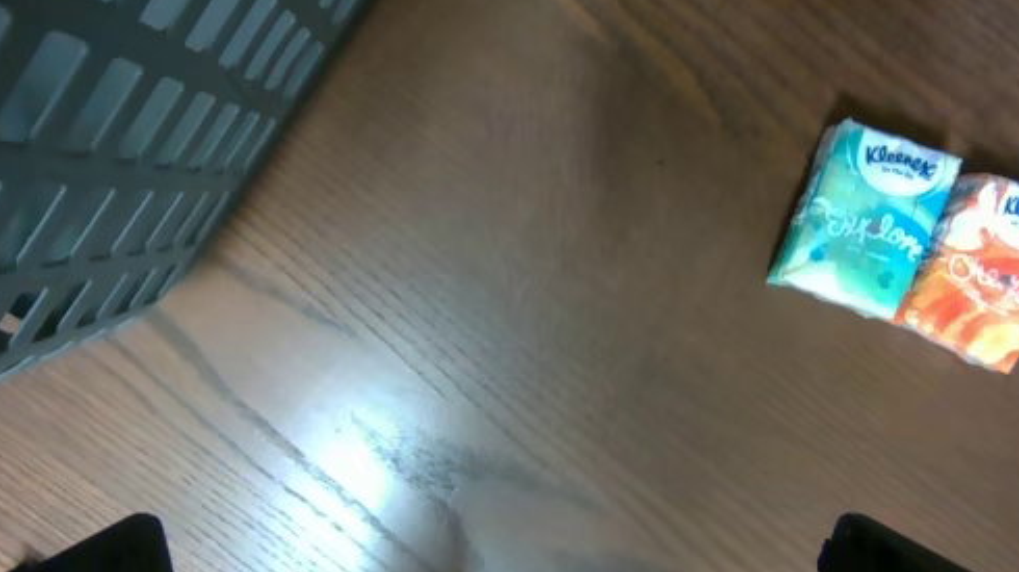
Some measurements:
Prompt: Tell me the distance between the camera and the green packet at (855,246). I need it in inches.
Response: 11.2 inches

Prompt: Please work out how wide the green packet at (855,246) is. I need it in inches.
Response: 2.2 inches

